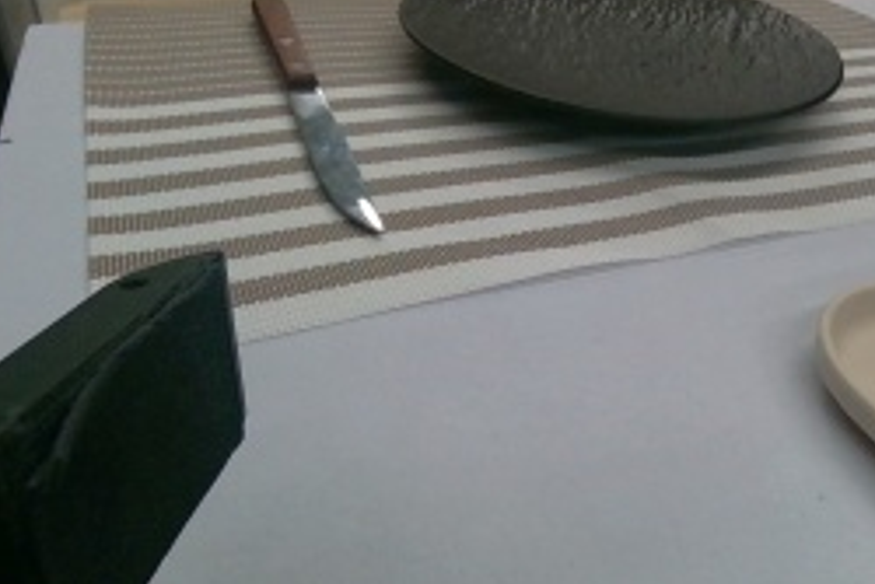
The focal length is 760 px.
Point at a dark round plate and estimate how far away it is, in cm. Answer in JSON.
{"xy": [621, 43], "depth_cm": 38.3}
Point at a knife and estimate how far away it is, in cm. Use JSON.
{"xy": [323, 138], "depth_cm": 28.0}
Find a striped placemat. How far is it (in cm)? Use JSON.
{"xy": [519, 201], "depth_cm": 26.6}
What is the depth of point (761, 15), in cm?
40.6
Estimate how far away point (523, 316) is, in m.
0.216
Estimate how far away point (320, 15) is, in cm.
39.9
